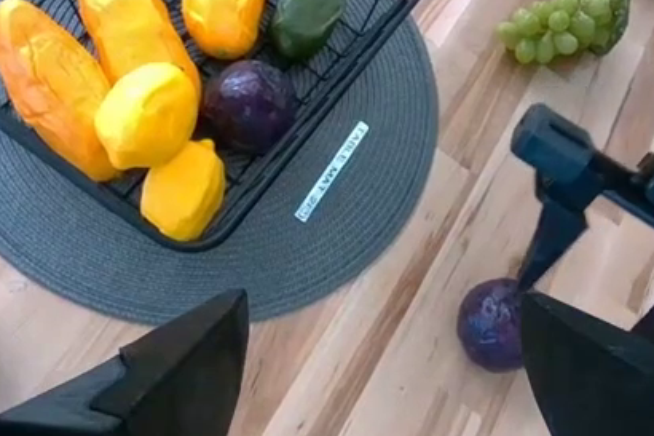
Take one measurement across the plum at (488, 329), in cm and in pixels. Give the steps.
True span ≈ 6.2 cm
Endpoints: (487, 282), (490, 371)
Span in pixels = √((490 − 487)² + (371 − 282)²) = 89 px
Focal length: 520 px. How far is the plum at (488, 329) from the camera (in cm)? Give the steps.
Distance from the camera = focal length × true span / span in pixels = 520 × 6.2 / 89 = 36.2 cm
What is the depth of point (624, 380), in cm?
7.4
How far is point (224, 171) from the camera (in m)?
0.340
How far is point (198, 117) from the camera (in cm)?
35.8
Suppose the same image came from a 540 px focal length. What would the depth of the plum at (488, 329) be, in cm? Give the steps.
Distance from the camera = focal length × true span / span in pixels = 540 × 6.2 / 89 = 37.6 cm
